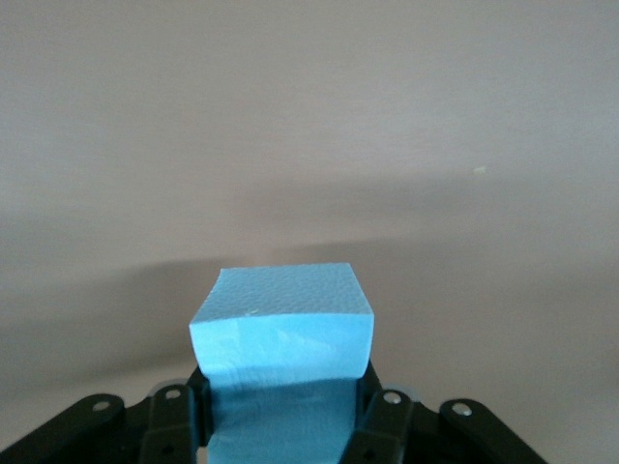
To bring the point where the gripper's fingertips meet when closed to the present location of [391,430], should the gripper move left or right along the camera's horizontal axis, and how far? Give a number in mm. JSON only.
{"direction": "right", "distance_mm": 32}

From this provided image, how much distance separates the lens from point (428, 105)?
281 millimetres

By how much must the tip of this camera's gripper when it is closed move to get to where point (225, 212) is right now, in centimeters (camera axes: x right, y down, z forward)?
(-4.9, -7.9, 9.1)

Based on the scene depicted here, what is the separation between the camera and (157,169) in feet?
0.792

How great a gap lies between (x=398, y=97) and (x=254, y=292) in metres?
0.197

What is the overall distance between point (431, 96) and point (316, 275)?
0.620 feet

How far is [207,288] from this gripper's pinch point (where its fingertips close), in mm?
116

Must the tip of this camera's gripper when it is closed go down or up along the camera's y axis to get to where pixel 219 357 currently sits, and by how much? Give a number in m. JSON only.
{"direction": "up", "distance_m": 0.020}

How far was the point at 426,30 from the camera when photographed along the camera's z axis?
0.273 m

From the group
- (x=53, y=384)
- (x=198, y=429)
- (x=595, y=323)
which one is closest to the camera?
(x=198, y=429)

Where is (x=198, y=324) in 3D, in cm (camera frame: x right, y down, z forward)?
(-3.8, 3.0, 12.6)

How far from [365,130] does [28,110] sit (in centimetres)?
21.3

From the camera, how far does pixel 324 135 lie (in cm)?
26.5

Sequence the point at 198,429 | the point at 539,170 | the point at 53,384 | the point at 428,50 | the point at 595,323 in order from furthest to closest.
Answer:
the point at 595,323, the point at 539,170, the point at 428,50, the point at 53,384, the point at 198,429

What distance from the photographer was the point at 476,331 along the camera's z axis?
318 millimetres

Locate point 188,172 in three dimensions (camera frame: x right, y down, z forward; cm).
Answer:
(-8.2, -4.2, 24.6)

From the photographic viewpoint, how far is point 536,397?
1.132 feet

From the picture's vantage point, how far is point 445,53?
0.915 feet

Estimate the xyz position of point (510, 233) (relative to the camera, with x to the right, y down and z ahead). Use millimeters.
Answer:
(166, -2, 314)

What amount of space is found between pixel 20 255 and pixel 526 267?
0.377m

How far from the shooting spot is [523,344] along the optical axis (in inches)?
13.11

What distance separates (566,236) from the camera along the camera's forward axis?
0.330 m

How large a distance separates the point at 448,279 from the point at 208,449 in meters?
0.231

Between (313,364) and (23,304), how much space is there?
0.676ft

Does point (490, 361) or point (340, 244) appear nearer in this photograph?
point (340, 244)

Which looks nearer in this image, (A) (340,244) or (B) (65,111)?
(B) (65,111)

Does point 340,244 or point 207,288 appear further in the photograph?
point 340,244
